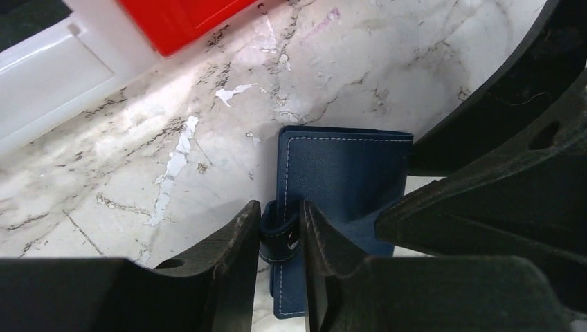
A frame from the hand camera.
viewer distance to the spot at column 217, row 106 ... 0.148 m
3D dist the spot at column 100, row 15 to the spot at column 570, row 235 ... 0.162 m
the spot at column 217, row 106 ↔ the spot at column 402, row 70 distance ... 0.106 m
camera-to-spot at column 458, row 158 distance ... 0.165 m
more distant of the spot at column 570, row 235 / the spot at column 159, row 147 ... the spot at column 159, row 147
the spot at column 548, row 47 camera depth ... 0.123 m
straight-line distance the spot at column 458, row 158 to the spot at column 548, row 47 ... 0.063 m
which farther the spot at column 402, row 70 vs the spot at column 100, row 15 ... the spot at column 402, row 70
